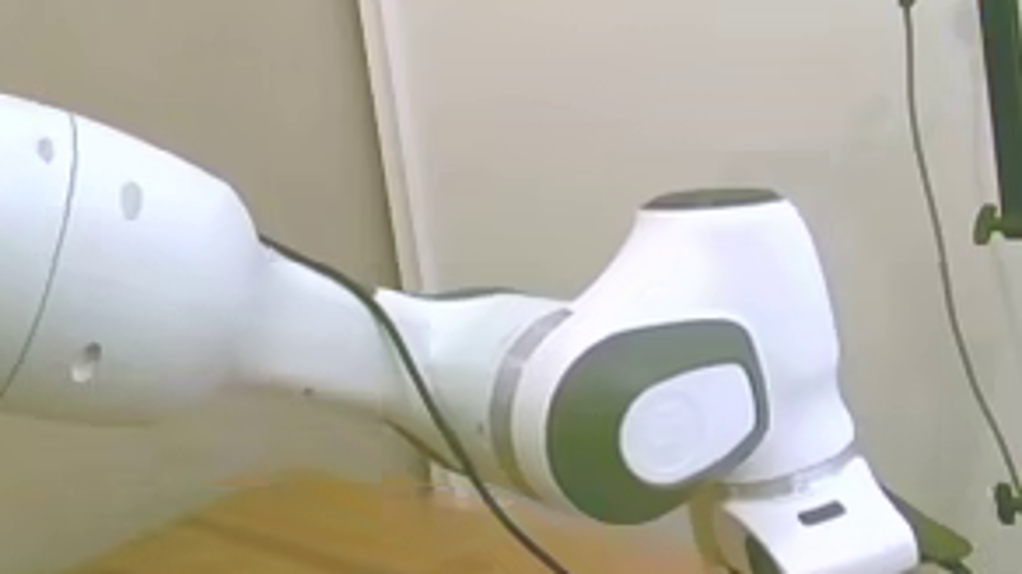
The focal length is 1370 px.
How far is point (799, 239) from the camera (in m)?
0.618
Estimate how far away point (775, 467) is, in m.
0.625
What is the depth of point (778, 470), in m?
0.625
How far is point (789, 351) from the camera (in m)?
0.613
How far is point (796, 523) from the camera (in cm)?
61.6
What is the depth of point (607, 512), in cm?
57.7
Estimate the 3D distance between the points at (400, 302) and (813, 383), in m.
0.195
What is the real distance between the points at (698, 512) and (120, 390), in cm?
30.4
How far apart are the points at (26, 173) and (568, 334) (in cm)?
23.8
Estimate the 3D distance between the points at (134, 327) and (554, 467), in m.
0.194
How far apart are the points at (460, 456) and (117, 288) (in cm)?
24.3
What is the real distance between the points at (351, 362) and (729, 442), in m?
0.176
